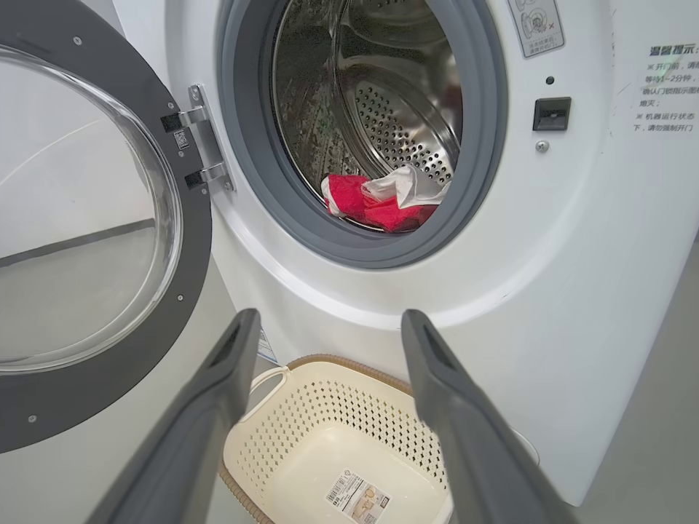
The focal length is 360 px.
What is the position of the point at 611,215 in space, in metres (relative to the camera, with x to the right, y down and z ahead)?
(0.181, -0.031, 0.261)

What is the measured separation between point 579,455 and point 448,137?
0.526 metres

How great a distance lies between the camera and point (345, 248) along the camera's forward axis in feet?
1.495

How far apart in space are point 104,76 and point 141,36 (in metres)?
0.112

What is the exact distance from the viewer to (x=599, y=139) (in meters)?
0.253

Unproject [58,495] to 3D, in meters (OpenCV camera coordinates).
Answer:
(-0.507, 0.407, 0.534)

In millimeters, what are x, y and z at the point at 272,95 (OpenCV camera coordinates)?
(-106, -226, 498)

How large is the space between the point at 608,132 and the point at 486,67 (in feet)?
0.312

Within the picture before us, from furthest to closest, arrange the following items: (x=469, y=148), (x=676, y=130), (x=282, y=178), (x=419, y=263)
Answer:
(x=282, y=178) → (x=419, y=263) → (x=469, y=148) → (x=676, y=130)

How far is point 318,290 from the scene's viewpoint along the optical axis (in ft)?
1.705

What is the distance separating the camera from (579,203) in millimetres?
273

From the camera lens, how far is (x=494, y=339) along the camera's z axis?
0.367 m

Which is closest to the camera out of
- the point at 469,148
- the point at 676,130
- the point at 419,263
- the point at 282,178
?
the point at 676,130

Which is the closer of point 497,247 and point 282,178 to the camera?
point 497,247

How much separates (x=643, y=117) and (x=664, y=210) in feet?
0.203

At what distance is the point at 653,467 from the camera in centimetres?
47.5

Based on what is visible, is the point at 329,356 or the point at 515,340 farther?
the point at 329,356

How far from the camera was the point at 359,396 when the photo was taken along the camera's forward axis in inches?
21.29

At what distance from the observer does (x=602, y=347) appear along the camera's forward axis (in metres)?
0.309

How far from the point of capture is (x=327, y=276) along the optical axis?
49.9cm

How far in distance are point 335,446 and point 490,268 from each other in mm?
397

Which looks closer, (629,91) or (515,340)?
(629,91)

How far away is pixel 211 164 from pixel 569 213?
0.430 m
